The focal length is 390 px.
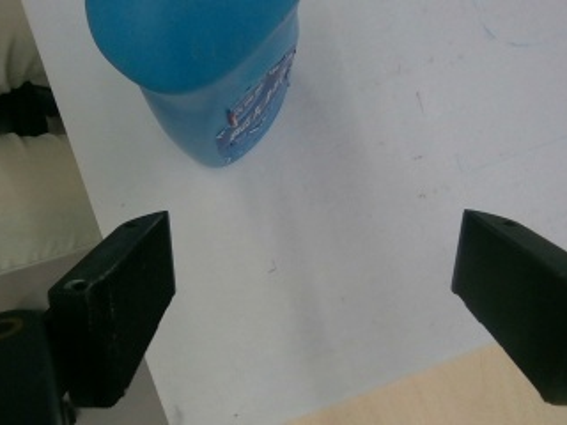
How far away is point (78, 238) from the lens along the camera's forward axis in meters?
0.379

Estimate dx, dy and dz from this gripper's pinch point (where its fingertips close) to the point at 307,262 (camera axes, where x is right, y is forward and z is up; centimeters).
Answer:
(0.9, 15.1, -2.8)

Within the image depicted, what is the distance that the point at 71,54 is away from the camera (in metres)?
0.251

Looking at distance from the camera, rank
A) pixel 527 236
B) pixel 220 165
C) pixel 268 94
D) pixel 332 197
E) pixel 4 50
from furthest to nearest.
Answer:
pixel 4 50 → pixel 332 197 → pixel 220 165 → pixel 268 94 → pixel 527 236

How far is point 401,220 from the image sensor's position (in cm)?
27.0

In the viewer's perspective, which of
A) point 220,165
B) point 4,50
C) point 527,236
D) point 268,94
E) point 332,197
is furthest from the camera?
point 4,50

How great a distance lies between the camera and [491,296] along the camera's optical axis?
0.090 m

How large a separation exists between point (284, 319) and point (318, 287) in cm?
3.1

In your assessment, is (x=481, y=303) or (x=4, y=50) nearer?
(x=481, y=303)

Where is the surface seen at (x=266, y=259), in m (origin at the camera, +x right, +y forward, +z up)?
(-0.011, 0.261, -0.032)

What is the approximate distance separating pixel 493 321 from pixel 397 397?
0.691 feet

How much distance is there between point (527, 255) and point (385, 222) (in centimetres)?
19.1

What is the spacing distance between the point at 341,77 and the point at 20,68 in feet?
1.281

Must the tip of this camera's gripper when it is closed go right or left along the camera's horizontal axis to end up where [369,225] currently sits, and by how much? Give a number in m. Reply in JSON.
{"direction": "right", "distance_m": 0.052}

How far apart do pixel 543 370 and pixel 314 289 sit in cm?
19.3

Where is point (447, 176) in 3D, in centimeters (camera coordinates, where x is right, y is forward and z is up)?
(11.6, 27.3, 2.6)

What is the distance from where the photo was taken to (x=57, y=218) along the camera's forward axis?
373 mm

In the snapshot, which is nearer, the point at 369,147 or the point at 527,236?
the point at 527,236

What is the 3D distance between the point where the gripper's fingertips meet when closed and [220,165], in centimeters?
14.5

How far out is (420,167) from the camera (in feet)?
0.890

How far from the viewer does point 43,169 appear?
0.383m

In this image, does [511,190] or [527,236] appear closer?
[527,236]

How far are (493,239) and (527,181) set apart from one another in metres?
0.230

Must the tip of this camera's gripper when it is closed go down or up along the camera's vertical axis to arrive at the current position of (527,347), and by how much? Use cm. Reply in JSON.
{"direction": "down", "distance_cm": 2.1}

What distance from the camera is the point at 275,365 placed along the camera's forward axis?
262 millimetres

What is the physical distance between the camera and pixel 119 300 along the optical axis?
0.074 metres

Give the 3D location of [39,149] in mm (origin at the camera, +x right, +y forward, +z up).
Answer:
(-253, 395, 65)
